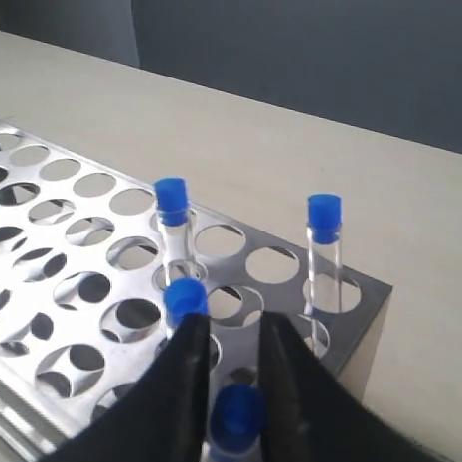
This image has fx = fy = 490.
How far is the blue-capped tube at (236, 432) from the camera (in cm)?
10.0
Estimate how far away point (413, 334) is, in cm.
28.2
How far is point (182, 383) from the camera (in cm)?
8.4
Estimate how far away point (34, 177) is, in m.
0.253
